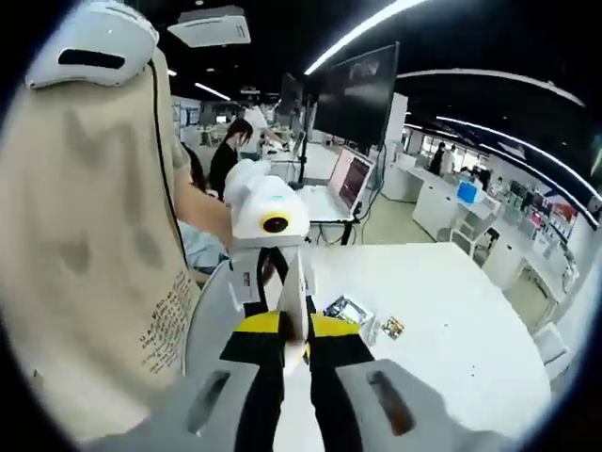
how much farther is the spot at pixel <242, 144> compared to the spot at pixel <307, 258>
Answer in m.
1.44
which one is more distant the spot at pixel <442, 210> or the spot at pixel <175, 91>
spot at pixel <175, 91>
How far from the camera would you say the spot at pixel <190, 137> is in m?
4.60
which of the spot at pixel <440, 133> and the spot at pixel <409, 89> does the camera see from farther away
spot at pixel <440, 133>
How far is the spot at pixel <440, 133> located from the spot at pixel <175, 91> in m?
7.47
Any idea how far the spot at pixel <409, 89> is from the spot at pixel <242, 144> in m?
4.18
